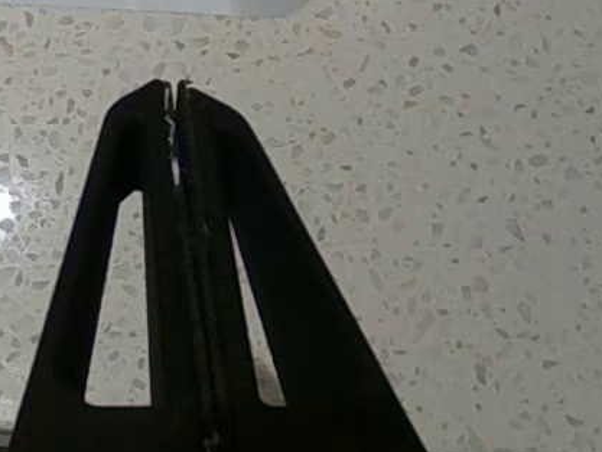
Prompt: i need the depth for the point at (491, 318)
Response: 9.1 inches

Prompt: How far is the point at (503, 312) located from the point at (487, 432)?
Response: 1.1 inches

Prompt: Estimate the camera's range to the point at (313, 29).
Response: 10.2 inches

